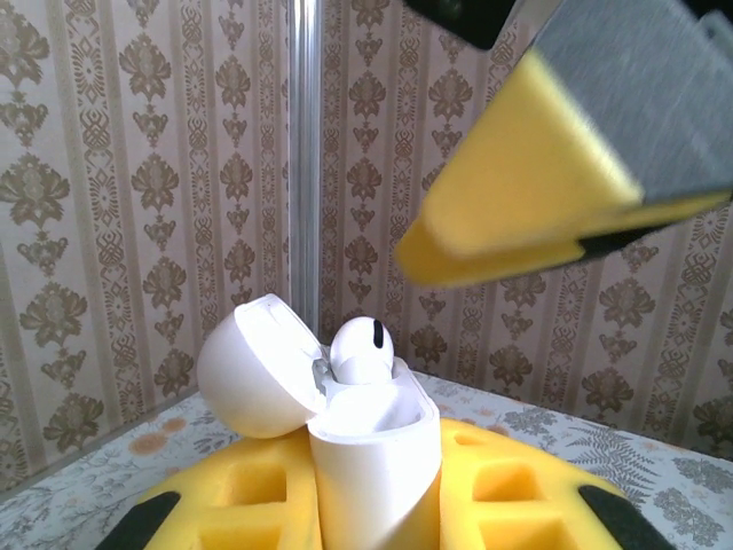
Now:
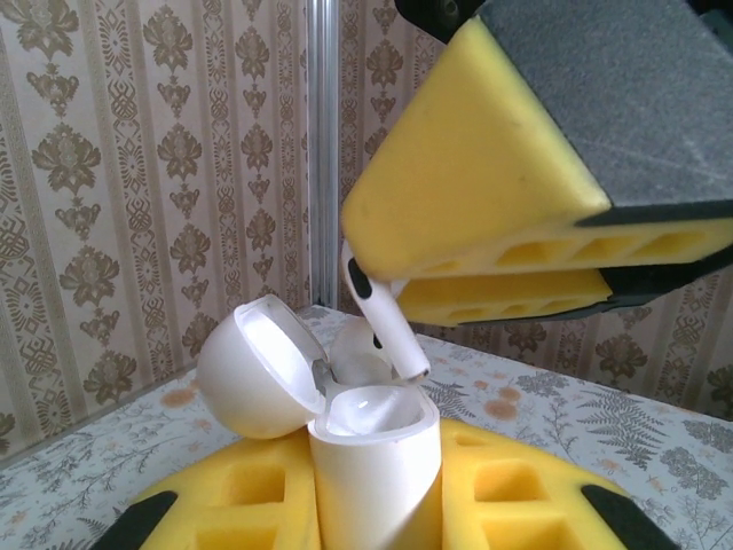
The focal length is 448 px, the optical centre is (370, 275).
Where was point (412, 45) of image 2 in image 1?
[395, 77]
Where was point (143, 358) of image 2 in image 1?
[111, 399]
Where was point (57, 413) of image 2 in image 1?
[12, 465]
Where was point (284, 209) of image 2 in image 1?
[264, 239]
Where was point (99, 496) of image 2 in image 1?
out of view
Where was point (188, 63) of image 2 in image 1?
[166, 92]
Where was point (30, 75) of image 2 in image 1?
out of view
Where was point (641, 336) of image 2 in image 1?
[627, 369]
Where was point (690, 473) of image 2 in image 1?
[684, 517]
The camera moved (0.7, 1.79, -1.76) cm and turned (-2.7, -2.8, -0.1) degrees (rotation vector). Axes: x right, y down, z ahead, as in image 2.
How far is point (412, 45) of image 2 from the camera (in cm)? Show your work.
Same point in image 1: (395, 77)
Lens distortion: small
Corrected for the turn = (395, 77) rotated by (2.7, 2.8, 0.1) degrees = (418, 50)
Disparity in x = 418 - 412 = 6 px, too small to triangulate
Estimated depth ≈ 69.6 cm
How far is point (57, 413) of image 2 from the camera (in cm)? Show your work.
Same point in image 1: (12, 465)
Lens distortion: small
Corrected for the turn = (12, 465) rotated by (2.7, 2.8, 0.1) degrees = (52, 434)
Disparity in y = 434 - 413 = 21 px
Pixels from centre = 434 - 275 = 159 px
Depth = (focal length × move down - pixels from centre × move ahead) / disparity = (448 × 1.79 - 159 × (-1.76)) / 21 = (801.92 - (-279.84)) / 21 = 1081.76 / 21 = 51.5 cm
